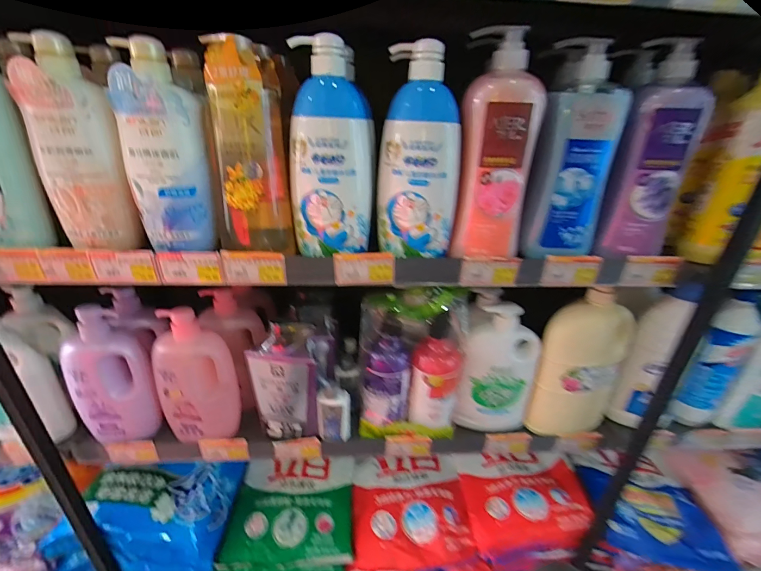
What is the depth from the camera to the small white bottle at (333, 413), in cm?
56.6
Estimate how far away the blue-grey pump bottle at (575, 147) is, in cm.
43.5
